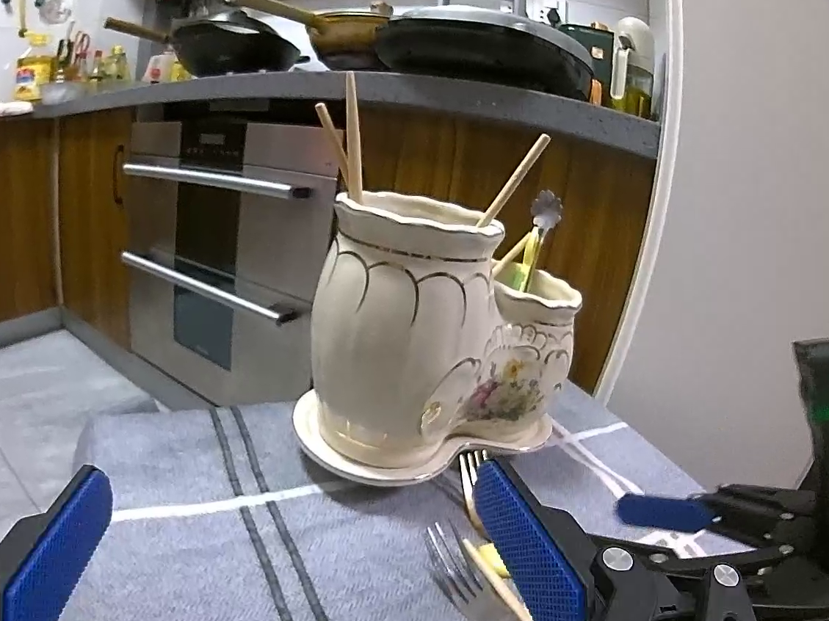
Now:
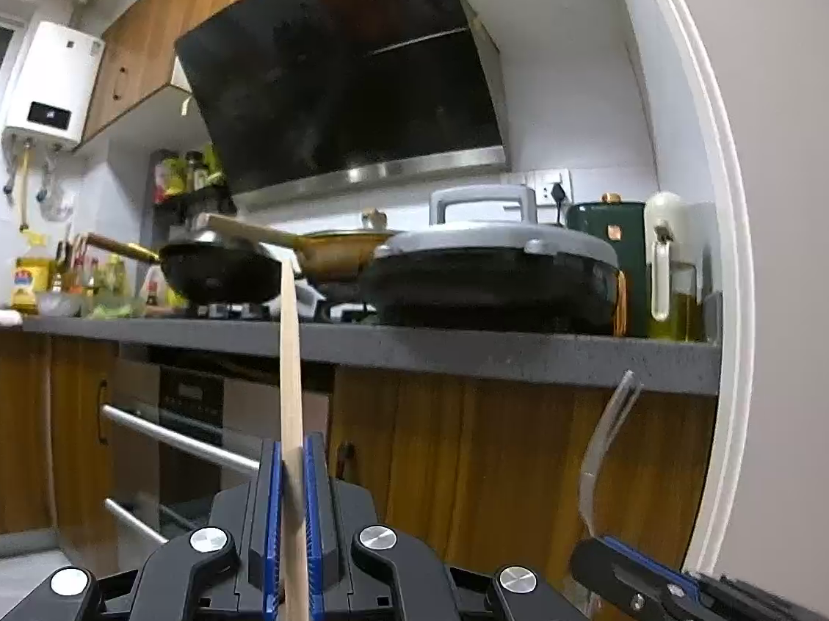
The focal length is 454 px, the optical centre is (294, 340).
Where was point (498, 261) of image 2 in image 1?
[490, 32]
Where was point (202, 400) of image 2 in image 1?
[224, 144]
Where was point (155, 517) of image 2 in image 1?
[171, 266]
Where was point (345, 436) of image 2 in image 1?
hidden
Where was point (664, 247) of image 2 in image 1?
[624, 51]
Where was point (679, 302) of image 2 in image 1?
[636, 95]
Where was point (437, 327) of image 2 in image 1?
[438, 76]
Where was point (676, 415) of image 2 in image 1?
[626, 170]
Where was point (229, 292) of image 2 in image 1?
[241, 66]
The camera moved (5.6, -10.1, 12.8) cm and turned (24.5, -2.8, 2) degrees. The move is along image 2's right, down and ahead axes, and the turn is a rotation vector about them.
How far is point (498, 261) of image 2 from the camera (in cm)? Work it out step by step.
In image 1: (490, 32)
Lens distortion: too large to triangulate
Depth by eye ≈ 39.0 cm
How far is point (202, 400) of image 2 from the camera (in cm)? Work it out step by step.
In image 1: (224, 144)
Lens distortion: too large to triangulate
Depth by eye ≈ 72.6 cm
